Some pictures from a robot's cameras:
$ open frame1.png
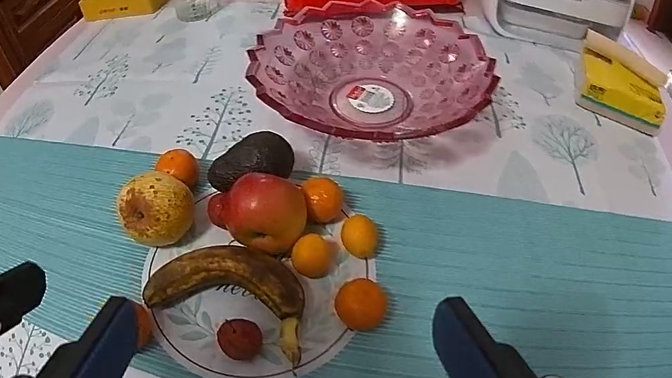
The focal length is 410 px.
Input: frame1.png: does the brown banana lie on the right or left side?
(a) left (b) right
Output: a
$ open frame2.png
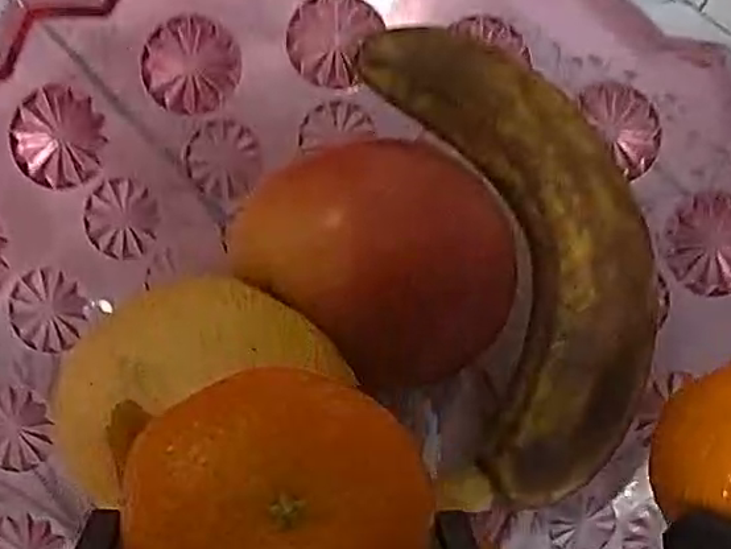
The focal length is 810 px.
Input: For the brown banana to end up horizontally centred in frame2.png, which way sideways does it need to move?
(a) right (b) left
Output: b
